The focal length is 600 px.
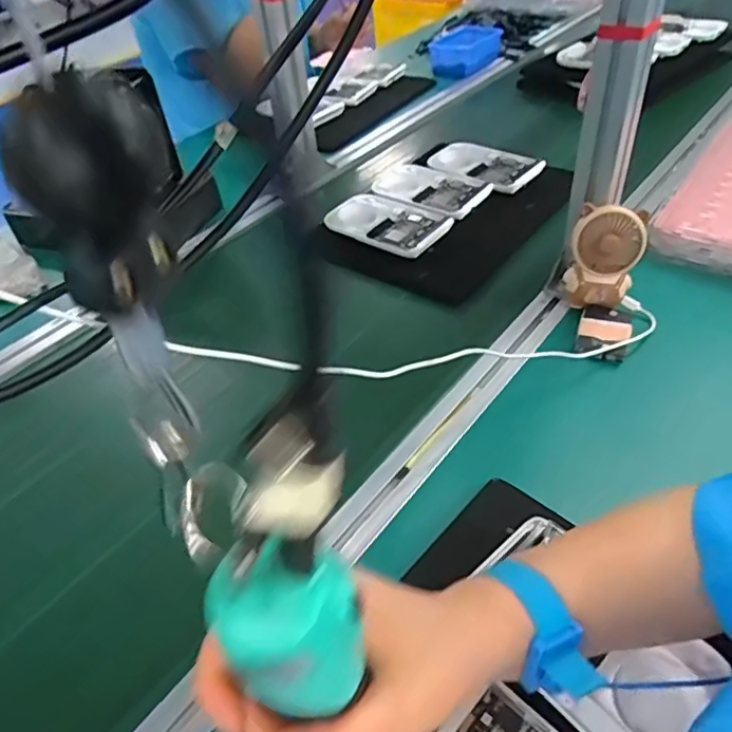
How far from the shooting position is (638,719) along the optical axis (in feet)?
1.157

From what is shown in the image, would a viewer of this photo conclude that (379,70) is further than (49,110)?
Yes

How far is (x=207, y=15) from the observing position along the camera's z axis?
1.009 meters

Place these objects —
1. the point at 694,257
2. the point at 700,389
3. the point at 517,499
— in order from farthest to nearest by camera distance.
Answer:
the point at 694,257 > the point at 700,389 > the point at 517,499

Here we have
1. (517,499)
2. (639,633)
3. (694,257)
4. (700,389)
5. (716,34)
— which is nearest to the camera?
(639,633)

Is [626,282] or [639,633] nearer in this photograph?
[639,633]

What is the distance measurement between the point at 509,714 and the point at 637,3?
51.8cm

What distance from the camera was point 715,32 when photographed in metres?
1.001

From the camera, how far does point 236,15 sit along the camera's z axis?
1.012 meters

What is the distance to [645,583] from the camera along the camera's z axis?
1.004 ft

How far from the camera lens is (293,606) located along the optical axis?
6.54 inches

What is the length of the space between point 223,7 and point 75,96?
17.37 inches

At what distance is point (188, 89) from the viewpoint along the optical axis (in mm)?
1053

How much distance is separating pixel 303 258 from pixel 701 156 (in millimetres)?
619

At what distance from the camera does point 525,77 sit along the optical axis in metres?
1.059

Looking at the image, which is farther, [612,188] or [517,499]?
[612,188]

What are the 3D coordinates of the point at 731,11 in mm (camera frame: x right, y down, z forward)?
(1096, -1064, 1786)

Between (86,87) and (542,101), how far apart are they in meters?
0.778

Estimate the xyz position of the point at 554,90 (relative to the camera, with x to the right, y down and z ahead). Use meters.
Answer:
(0.333, -0.488, 1.056)

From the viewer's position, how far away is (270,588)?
0.541 ft

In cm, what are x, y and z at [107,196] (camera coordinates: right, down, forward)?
(-32.9, -21.5, 76.2)

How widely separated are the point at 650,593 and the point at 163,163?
0.701 metres

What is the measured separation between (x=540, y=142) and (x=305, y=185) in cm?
55.9
